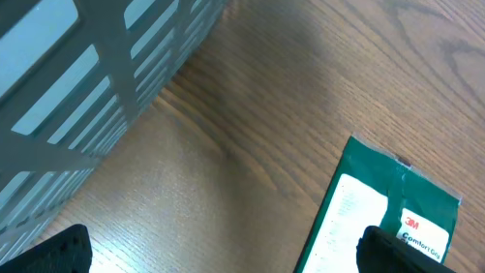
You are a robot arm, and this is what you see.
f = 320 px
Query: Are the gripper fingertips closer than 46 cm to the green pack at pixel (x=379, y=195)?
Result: yes
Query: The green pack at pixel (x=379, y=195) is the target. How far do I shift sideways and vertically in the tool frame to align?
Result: 15.4 cm to the right, 11.7 cm down
